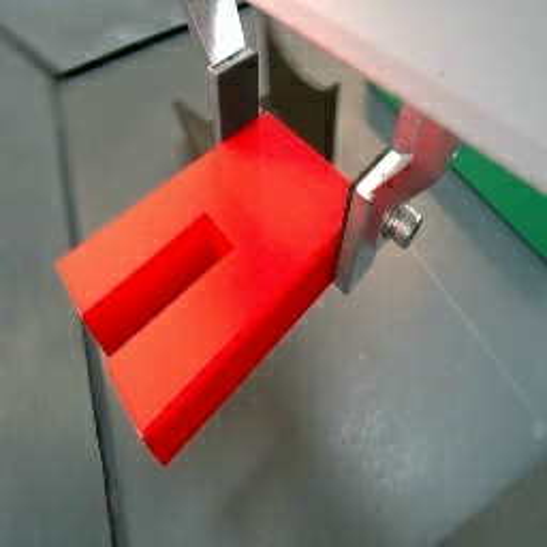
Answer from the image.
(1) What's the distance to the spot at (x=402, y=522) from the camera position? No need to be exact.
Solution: That's 19 cm.
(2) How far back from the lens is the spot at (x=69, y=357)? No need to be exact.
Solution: 23 cm from the camera.
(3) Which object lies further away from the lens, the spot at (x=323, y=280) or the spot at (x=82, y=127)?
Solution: The spot at (x=82, y=127), I'd say.
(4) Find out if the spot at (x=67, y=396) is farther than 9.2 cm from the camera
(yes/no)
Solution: yes
